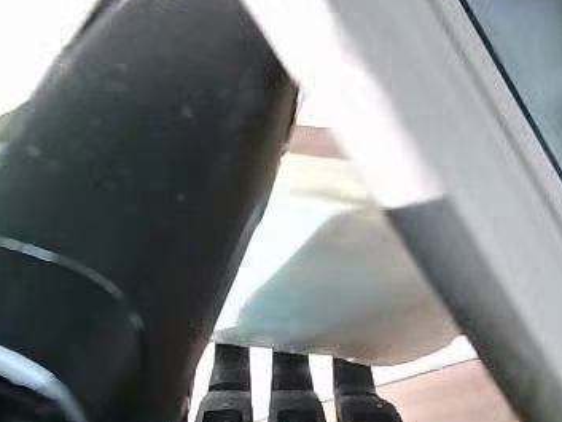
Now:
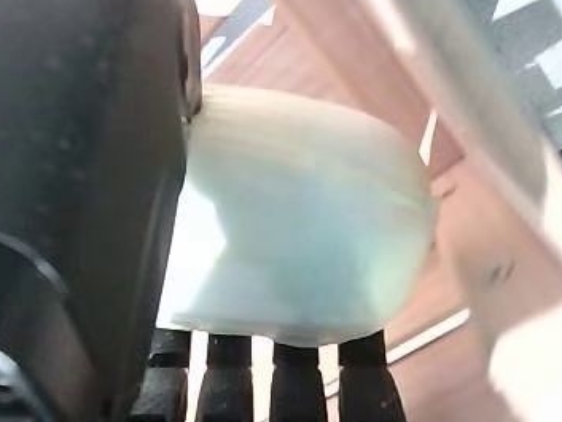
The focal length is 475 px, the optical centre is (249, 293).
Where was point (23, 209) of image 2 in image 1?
moved
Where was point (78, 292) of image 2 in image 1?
on the gripper
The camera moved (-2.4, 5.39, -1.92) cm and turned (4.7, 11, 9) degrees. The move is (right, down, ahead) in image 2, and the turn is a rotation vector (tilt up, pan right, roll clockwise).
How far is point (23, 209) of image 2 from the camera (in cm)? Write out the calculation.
Match in image 1: it moved, so can't triangulate
Estimated depth ~ 4.9 cm
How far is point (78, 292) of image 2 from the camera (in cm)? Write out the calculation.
Match in image 1: it moves with the camera, so can't triangulate
Estimated depth ~ 5.1 cm
